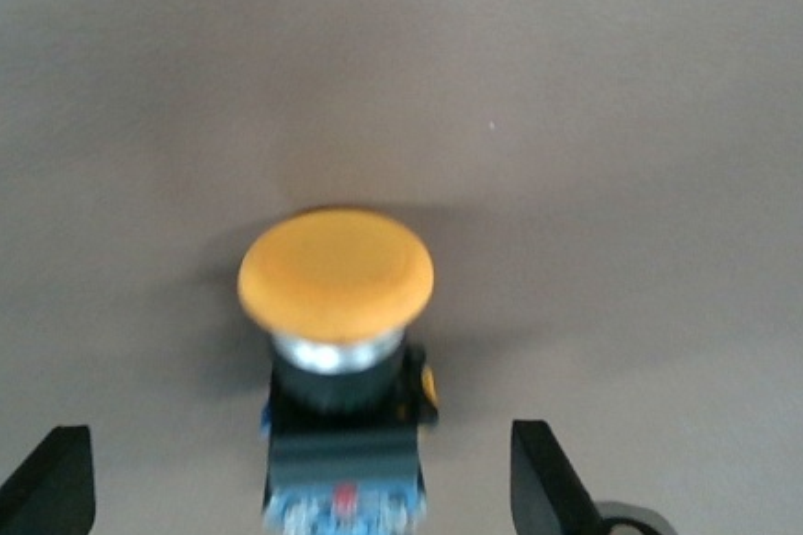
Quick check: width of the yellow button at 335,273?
Approximately 3.8 centimeters.
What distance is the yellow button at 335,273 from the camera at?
Approximately 14.0 centimeters.
